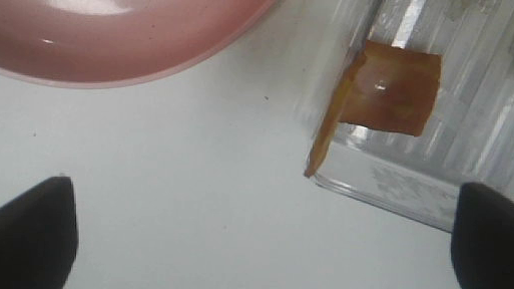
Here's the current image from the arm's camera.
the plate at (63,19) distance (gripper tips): 159 mm
